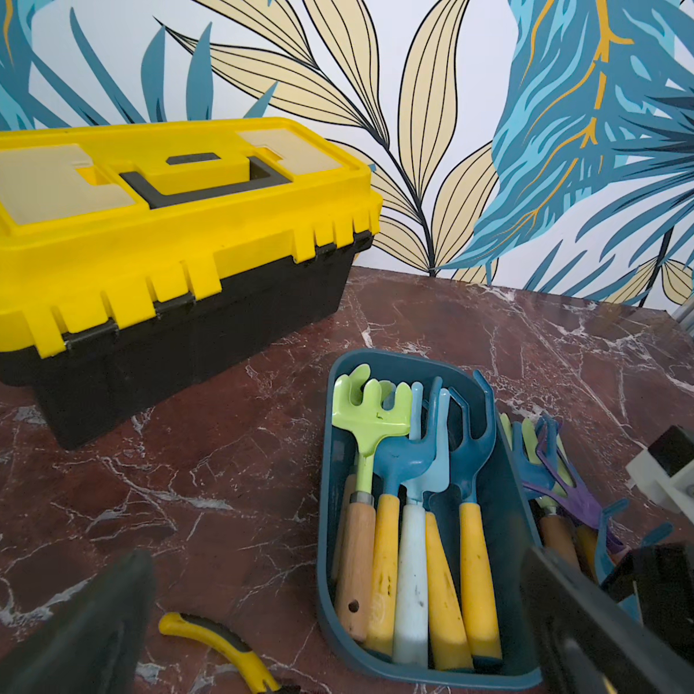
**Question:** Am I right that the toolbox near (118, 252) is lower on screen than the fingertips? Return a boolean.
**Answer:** false

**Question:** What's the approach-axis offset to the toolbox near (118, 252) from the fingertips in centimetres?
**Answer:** about 17.8 cm

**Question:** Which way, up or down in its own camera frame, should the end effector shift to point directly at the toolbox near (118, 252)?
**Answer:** up

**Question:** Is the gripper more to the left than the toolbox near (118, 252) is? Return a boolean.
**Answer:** false

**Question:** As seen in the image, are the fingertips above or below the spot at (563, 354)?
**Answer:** below

